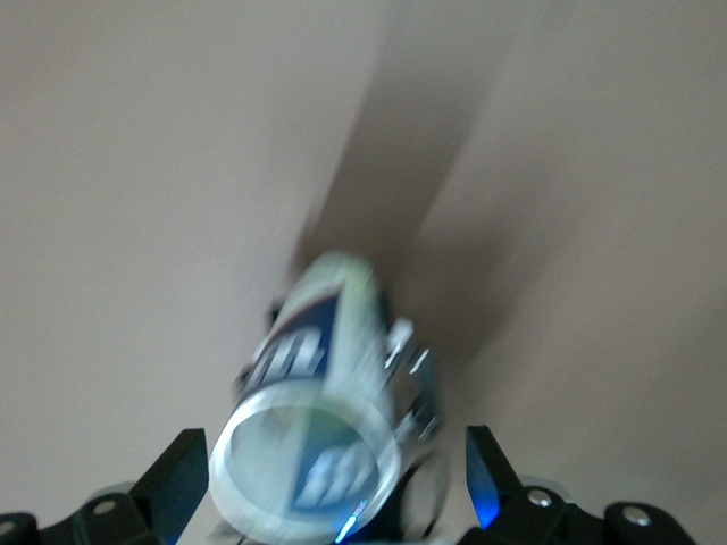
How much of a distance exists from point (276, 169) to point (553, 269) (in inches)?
9.48

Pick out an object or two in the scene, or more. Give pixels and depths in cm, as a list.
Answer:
- can (312,455): 20.3 cm

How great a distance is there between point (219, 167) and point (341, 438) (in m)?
0.225

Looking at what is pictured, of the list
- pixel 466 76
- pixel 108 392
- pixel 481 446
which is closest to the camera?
pixel 481 446

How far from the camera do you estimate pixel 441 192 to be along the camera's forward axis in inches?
13.32

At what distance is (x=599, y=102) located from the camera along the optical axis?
0.306 metres

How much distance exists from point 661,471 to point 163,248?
55.6cm

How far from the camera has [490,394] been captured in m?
0.426

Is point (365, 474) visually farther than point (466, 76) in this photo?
No

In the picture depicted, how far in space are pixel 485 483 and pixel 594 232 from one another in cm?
29.0

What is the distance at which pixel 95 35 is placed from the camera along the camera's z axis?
0.288 metres

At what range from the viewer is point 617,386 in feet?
1.401

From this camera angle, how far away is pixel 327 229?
0.349 m

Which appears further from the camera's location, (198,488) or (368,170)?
(368,170)

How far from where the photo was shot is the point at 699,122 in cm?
31.1

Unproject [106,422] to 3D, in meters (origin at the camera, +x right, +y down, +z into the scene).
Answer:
(-0.254, 0.146, 0.426)

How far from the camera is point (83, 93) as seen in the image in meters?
0.304

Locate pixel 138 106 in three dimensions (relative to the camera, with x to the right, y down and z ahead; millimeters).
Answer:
(-162, -119, 309)
